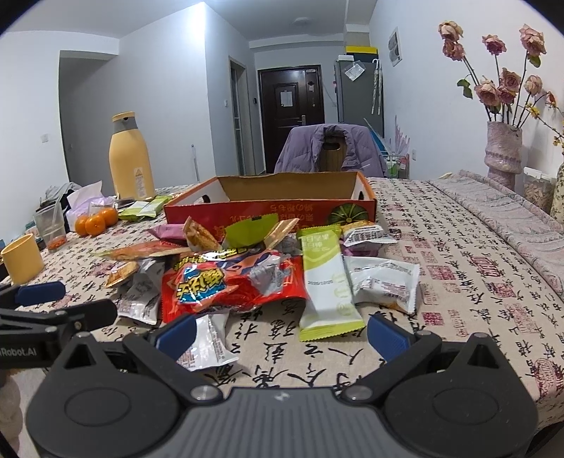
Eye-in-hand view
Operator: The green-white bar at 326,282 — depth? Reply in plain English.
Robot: Along the camera's viewing axis, the green-white bar at 326,282 is 0.25 m out.
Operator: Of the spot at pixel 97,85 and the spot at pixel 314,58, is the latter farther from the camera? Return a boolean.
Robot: true
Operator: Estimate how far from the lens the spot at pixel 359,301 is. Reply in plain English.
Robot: The estimated depth of the spot at pixel 359,301 from the camera is 0.25 m.
